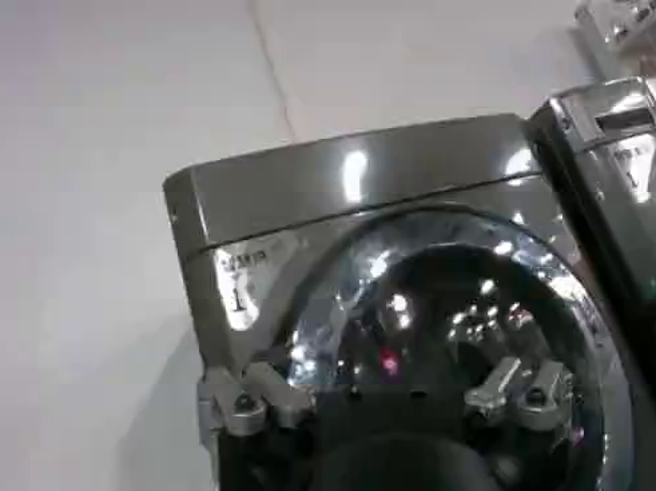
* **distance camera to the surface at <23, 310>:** 1.55 m
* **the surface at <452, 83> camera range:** 2.23 m
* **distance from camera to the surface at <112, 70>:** 1.98 m
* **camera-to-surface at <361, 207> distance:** 0.72 m
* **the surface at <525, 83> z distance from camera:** 2.31 m
